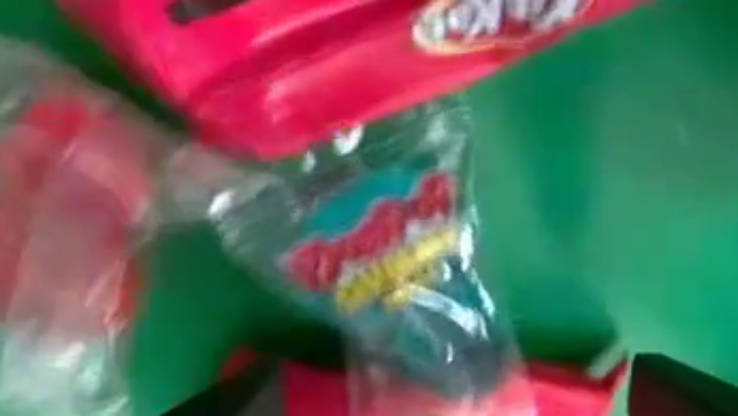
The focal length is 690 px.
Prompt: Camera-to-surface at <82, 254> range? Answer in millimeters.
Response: 105 mm

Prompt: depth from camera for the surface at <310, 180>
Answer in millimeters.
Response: 95 mm

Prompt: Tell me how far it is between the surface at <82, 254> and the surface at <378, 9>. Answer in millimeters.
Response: 58 mm

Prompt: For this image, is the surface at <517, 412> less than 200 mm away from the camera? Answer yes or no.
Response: yes

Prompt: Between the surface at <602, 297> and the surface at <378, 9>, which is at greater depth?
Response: the surface at <602, 297>

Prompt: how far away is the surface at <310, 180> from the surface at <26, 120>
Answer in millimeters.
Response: 37 mm

